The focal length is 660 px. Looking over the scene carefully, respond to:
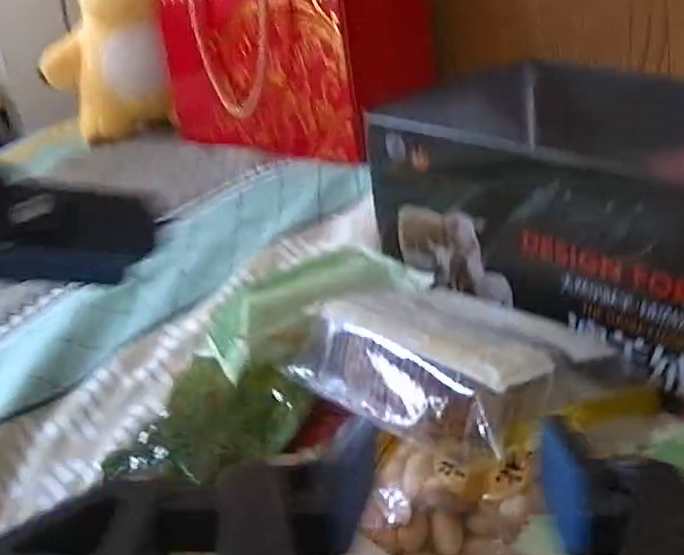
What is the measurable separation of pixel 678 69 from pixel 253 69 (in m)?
0.29

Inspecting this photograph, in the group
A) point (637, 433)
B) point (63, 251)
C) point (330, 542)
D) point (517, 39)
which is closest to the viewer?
point (330, 542)

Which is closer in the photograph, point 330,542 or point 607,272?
point 330,542

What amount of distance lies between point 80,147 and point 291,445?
1.499ft

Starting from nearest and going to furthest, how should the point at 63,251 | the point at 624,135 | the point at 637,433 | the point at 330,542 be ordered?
the point at 330,542, the point at 63,251, the point at 637,433, the point at 624,135

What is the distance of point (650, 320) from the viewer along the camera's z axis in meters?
0.19

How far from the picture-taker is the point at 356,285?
0.813 ft

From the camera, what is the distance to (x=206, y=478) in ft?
0.63

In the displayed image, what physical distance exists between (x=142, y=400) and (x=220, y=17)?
0.32 meters

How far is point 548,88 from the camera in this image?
12.23 inches

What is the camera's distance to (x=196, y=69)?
50.7 cm

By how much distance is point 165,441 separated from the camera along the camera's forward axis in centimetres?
21.5

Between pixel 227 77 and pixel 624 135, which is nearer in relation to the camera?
pixel 624 135

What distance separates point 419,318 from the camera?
192 mm

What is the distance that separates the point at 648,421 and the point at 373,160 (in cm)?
14.6

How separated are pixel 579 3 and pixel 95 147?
422 millimetres

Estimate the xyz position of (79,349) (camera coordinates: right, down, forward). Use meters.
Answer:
(-0.122, 0.033, 0.289)

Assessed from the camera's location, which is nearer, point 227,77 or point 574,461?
point 574,461

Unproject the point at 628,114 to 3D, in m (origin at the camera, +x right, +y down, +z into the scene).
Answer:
(0.127, -0.074, 0.275)

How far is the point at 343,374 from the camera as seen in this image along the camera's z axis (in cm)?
19.1

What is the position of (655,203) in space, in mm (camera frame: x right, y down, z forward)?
(89, -22, 175)

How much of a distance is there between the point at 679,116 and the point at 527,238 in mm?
108

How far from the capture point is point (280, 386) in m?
0.23
